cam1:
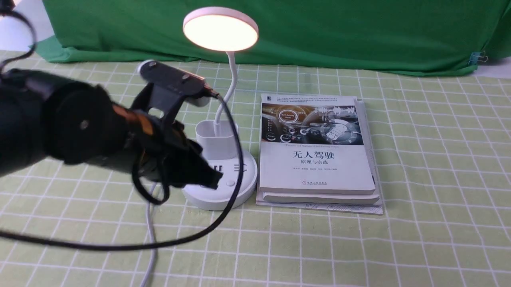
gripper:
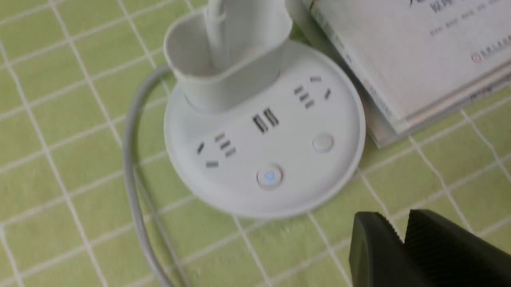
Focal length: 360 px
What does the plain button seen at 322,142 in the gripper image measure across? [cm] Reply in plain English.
Approximately 1.3 cm.
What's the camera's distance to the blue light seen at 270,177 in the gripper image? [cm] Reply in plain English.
About 22.6 cm from the camera.
